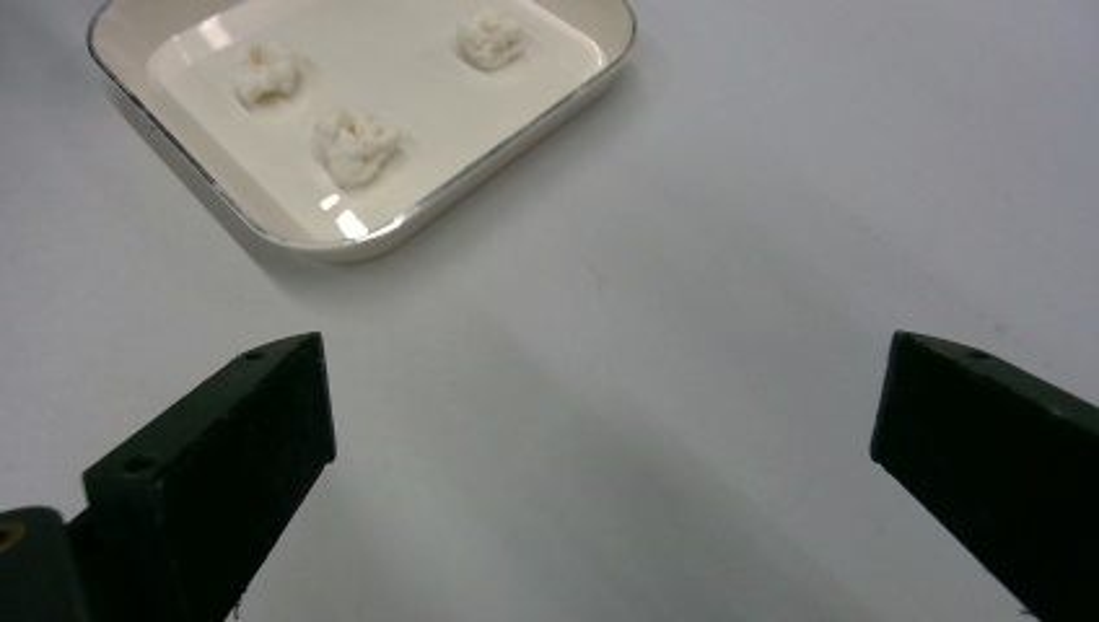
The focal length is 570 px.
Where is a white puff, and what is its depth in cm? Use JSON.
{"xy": [356, 141], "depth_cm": 17.4}
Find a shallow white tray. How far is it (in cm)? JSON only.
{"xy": [382, 66], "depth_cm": 20.7}
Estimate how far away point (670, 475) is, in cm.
14.1
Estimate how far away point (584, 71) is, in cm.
20.7
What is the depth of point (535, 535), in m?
0.134
